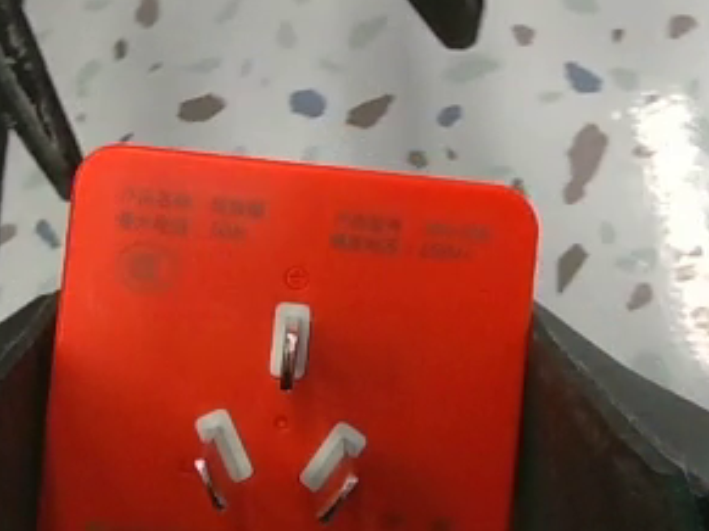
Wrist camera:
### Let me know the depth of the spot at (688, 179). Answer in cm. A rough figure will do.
About 33 centimetres

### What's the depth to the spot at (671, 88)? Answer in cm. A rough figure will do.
About 34 centimetres

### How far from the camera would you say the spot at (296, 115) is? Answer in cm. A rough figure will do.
About 38 centimetres

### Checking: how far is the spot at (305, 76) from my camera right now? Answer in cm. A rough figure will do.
About 38 centimetres

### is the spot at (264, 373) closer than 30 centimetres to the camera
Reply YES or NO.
YES

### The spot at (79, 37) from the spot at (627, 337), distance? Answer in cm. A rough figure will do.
About 27 centimetres

